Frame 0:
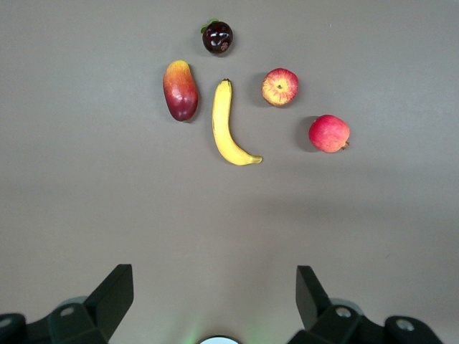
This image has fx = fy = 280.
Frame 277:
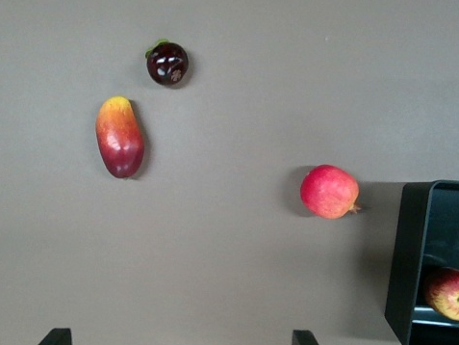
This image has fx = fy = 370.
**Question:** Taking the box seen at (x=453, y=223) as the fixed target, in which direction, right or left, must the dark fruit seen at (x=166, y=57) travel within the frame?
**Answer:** right

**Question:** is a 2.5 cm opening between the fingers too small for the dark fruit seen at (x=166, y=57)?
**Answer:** yes

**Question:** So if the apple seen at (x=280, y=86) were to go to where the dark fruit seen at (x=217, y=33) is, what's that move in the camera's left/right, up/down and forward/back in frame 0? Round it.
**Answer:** 12 cm left / 10 cm up / 0 cm back

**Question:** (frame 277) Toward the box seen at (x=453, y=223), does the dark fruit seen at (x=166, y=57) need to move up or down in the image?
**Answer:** down

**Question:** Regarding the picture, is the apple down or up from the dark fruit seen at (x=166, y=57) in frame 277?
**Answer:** down

